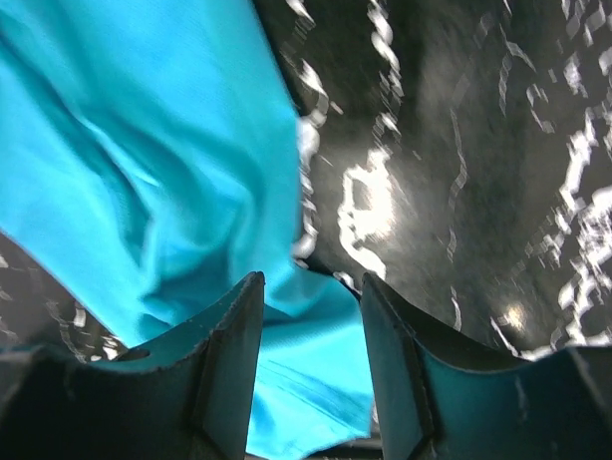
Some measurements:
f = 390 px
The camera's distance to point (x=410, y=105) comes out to 8 in.
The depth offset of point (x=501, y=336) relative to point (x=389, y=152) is 2 in.
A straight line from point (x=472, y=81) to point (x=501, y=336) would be 7 in long.
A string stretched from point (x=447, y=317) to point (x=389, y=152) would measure 5 in.
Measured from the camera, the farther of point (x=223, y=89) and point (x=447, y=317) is point (x=447, y=317).
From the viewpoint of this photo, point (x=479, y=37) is 7 in away.
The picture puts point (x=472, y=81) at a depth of 7 in.
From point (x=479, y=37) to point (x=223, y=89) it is 5 in.
